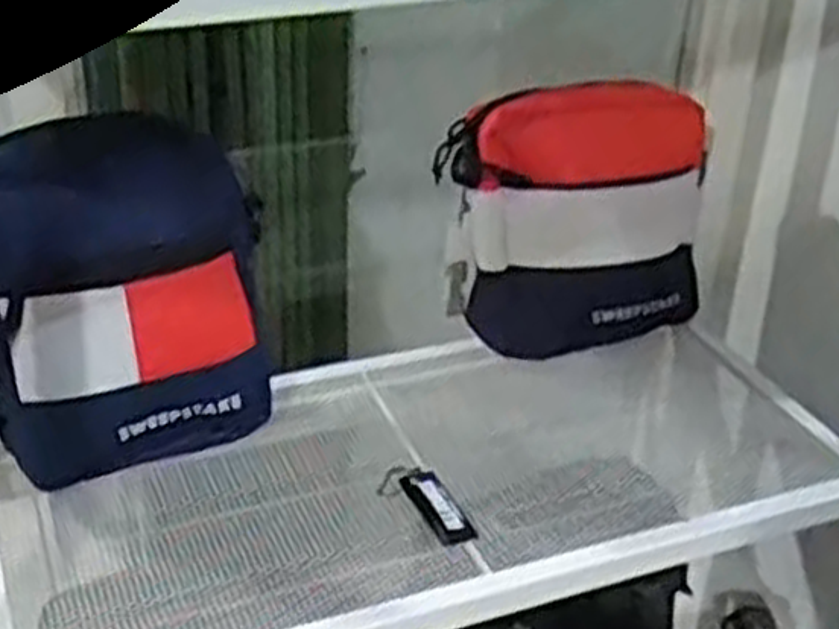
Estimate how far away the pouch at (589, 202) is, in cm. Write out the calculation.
Edges: (573, 82), (573, 353)
Real span ≈ 18.6 cm
Span in the image = 353 − 82 = 271 px
Focal length ≈ 1180 px
Depth = focal length × real span / span in the image = 1180 × 18.6 / 271 = 81.0 cm
